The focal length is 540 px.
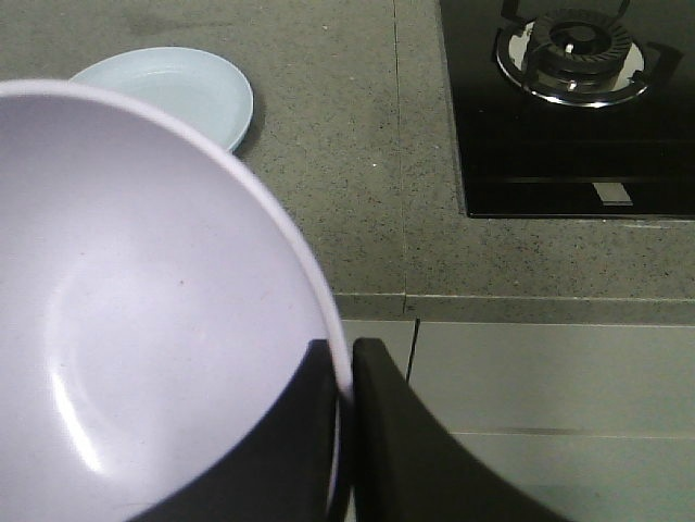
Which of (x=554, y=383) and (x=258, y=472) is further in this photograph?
(x=554, y=383)

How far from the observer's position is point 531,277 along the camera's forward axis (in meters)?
0.463

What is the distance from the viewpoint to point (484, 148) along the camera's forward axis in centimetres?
55.3

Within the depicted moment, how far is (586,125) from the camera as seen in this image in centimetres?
56.8

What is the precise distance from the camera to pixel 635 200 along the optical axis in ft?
1.662

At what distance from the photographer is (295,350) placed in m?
0.143

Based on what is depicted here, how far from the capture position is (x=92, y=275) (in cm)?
16.1

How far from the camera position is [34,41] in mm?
698

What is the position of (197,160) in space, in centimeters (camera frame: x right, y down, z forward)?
(-3.7, -2.0, 13.2)

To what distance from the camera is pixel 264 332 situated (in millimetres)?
149

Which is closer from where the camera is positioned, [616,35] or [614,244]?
[614,244]

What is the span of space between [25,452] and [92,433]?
18 millimetres

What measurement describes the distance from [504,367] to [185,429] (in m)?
0.451

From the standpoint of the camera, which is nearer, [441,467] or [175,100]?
[441,467]

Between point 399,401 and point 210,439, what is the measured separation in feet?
0.292

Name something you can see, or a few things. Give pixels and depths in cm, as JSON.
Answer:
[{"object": "bowl", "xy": [141, 326], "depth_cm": 16.3}]

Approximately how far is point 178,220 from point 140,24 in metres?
0.675

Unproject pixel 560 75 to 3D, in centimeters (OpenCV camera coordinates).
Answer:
(23.2, -18.2, 59.3)
